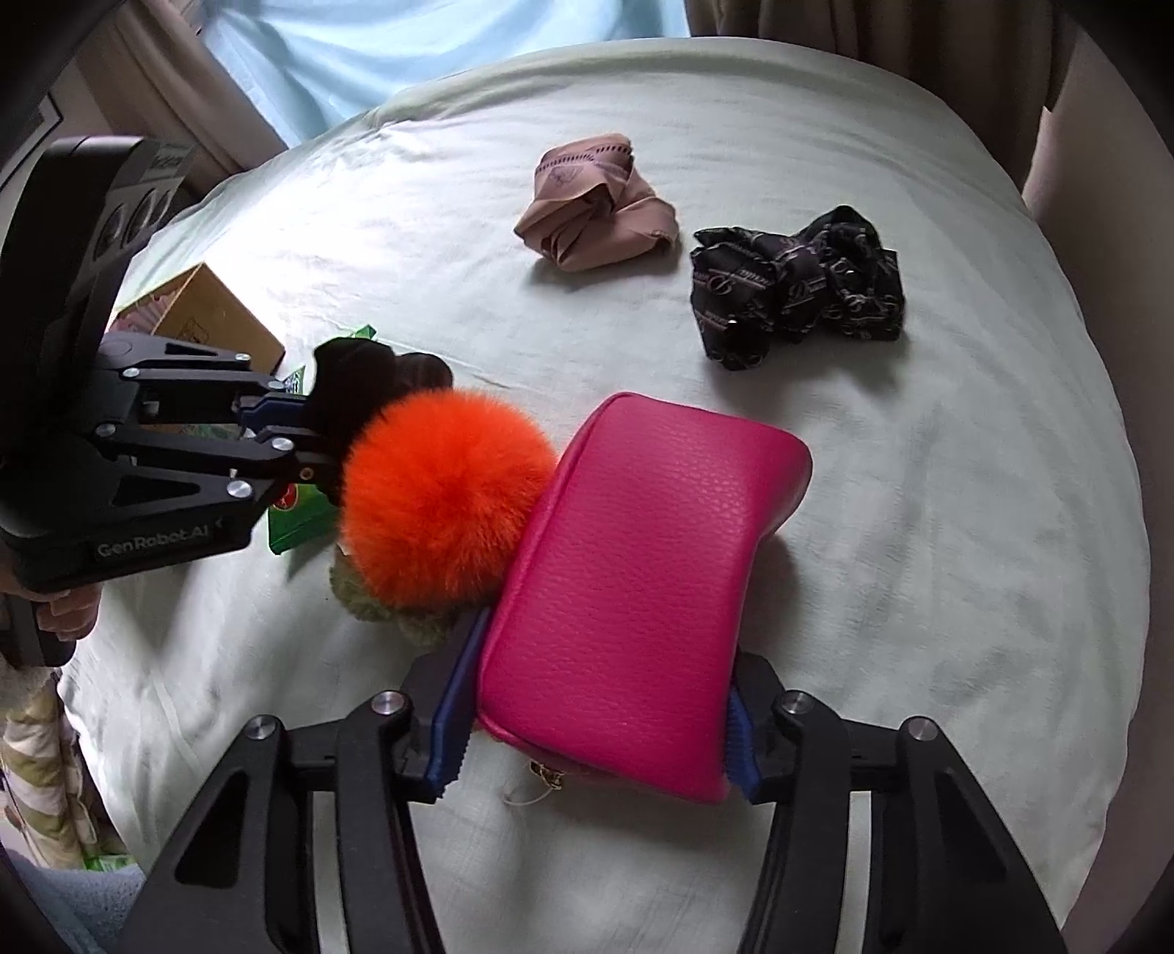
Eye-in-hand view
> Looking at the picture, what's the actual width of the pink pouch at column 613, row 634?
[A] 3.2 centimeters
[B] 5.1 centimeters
B
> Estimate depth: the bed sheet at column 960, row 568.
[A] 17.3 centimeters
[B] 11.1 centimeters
B
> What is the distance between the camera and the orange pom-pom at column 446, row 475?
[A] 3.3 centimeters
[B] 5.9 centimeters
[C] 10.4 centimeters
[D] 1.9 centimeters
C
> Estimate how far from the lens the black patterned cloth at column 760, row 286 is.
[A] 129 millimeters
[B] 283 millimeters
A
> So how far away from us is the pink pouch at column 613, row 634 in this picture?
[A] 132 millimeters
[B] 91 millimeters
B
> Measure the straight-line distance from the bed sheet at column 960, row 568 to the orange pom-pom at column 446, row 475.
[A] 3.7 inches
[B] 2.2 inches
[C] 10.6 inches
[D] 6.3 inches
D
